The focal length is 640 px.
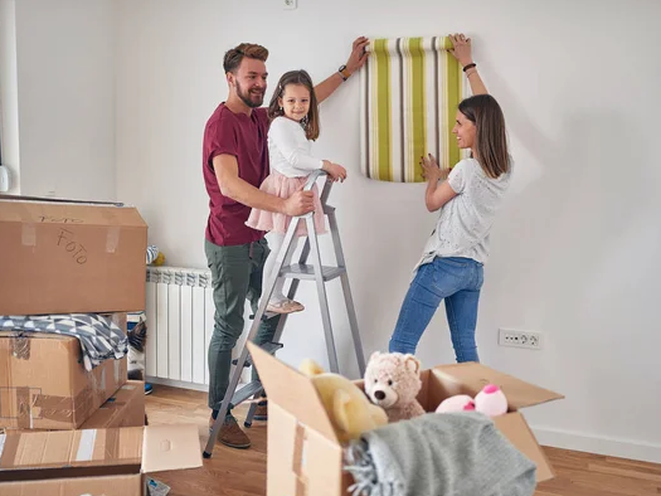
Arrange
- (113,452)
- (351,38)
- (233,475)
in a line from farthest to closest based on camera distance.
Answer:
(351,38)
(233,475)
(113,452)

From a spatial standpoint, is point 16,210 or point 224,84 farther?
point 224,84

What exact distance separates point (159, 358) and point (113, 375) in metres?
0.97

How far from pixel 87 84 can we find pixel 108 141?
12.2 inches

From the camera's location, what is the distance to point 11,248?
1892 mm

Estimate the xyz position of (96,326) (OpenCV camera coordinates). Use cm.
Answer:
(-75, 25, 203)

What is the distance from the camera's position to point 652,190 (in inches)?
102

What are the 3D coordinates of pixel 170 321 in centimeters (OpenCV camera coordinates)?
(-81, 37, 323)

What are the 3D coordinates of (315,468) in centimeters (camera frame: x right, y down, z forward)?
(-3, 41, 120)

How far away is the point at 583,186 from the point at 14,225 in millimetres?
2125

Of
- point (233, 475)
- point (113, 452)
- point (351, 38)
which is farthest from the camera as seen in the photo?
point (351, 38)

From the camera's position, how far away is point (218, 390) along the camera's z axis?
267 cm

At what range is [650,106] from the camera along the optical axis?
255cm

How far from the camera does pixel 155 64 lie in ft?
10.7

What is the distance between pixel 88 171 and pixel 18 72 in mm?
607

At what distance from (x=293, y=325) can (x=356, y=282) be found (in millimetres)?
394

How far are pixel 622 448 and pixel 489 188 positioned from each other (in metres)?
1.27

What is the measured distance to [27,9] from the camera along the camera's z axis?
2.78m

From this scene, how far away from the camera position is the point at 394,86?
2.83 meters

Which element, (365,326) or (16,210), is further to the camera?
(365,326)

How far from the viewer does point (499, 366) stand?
282cm

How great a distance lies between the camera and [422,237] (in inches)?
113

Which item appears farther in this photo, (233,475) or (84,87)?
(84,87)
